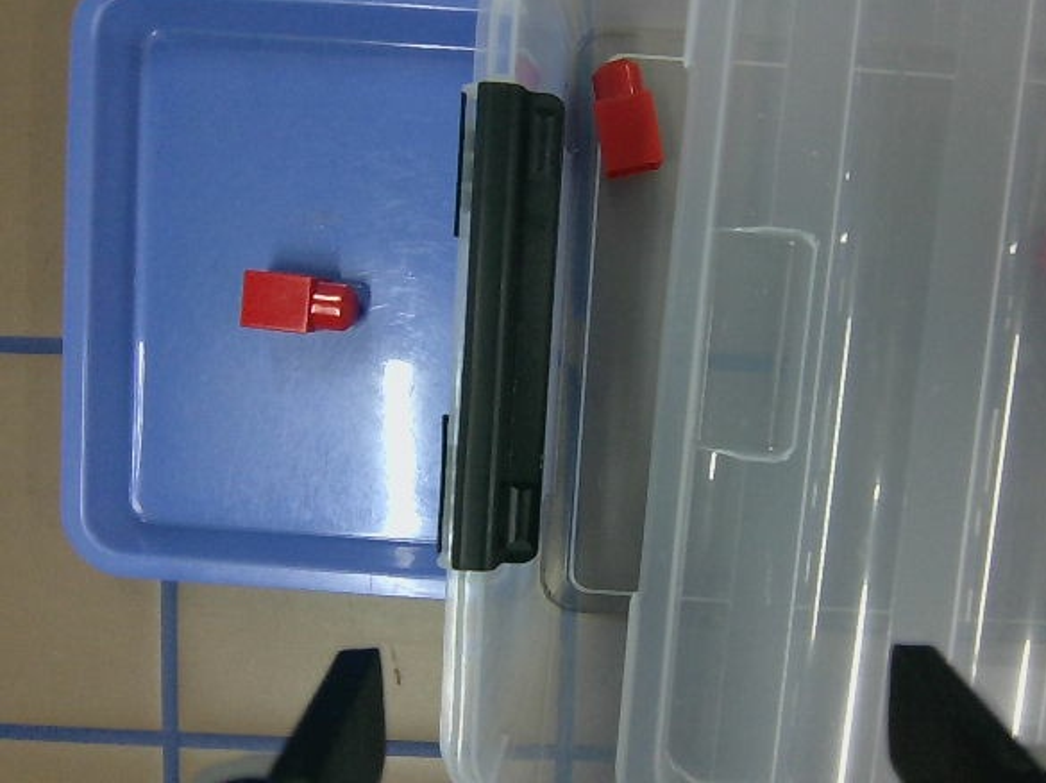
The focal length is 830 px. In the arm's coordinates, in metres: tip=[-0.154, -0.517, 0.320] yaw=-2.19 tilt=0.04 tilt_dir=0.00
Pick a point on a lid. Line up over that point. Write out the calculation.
Lid: at (263, 120)
Where the gripper would land: (611, 416)
Error right in the image ≈ -0.194 m
Error up in the image ≈ 0.171 m
Image right, in the arm's axes = (cos(yaw), sin(yaw)) = (cos(-2.19), sin(-2.19)) = (-0.580, -0.814)
Image up, in the arm's axes = (-sin(yaw), cos(yaw)) = (0.814, -0.580)
Move = error right × image right + error up × image up = -0.194 × (-0.580, -0.814) + 0.171 × (0.814, -0.580) = (0.252, 0.059) m
New position = tip + move = (-0.154, -0.517) + (0.252, 0.059) = (0.098, -0.458) m
Length of the move = √(0.252² + 0.059²) = 0.259 m
Lined up to begin with (within 0.02 m)? 0.259 ≥ 0.02, so no
